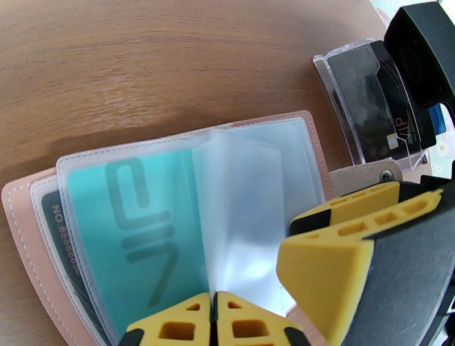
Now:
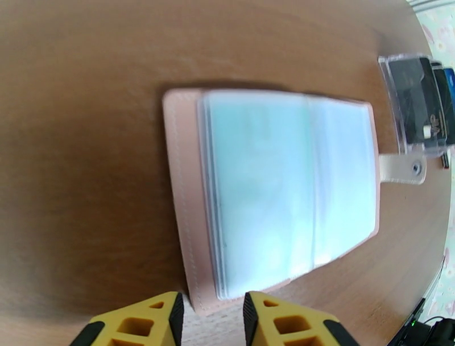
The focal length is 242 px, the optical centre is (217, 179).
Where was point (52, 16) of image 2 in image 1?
out of view
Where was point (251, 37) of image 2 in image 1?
[74, 94]
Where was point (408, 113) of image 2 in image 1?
[361, 122]
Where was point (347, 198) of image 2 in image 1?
[256, 282]
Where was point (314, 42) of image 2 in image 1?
[184, 63]
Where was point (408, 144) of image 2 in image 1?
[367, 161]
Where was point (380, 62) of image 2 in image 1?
[316, 61]
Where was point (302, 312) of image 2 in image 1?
on the gripper
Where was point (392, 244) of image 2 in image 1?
hidden
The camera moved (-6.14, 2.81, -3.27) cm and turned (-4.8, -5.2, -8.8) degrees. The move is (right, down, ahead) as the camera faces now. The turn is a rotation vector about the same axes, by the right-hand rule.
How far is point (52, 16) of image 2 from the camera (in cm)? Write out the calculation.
In image 1: out of view, so can't triangulate
Depth ≈ 7.1 cm
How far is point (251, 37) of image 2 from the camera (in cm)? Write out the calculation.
In image 1: (74, 94)
Lens distortion: too large to triangulate
Depth ≈ 11.1 cm
